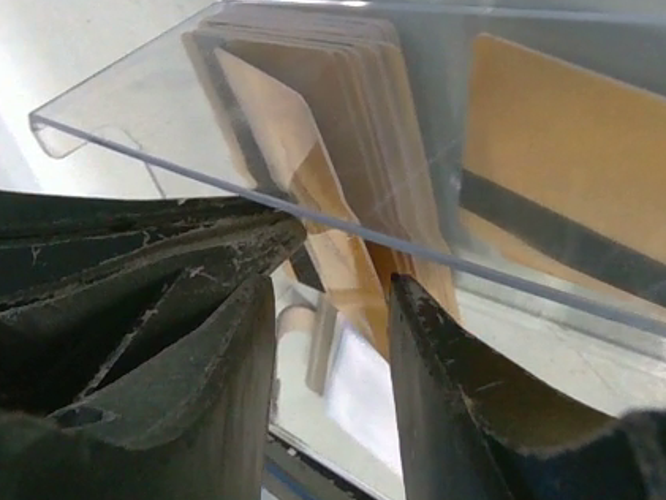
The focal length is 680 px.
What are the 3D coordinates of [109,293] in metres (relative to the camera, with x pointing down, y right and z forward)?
(0.009, -0.048, 0.148)

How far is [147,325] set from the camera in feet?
0.527

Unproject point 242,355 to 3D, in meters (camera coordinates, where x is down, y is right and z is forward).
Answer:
(0.015, -0.013, 0.101)

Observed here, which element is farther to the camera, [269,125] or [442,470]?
[269,125]

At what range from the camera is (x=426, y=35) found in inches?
5.57

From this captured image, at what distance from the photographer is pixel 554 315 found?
170 mm

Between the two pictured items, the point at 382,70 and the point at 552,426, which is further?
the point at 382,70

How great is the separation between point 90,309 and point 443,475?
0.095 m

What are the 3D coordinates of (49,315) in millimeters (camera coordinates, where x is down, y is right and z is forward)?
(13, -56, 136)

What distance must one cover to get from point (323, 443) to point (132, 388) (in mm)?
311

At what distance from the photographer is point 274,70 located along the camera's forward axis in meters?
0.154

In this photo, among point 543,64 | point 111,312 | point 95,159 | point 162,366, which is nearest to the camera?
point 162,366

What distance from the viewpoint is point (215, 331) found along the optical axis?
0.109 metres

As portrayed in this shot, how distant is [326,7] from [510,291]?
84mm

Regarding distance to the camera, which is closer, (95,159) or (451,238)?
(451,238)

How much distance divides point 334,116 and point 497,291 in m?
0.066

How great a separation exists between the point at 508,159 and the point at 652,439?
113mm

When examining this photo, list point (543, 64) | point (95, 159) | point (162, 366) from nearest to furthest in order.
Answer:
point (162, 366) < point (543, 64) < point (95, 159)

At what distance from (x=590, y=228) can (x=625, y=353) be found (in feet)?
0.133

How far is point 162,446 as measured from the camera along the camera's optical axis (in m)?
0.054

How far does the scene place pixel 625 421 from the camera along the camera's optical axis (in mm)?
37

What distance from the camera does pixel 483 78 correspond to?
0.446 feet

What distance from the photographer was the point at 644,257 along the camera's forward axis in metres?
0.132
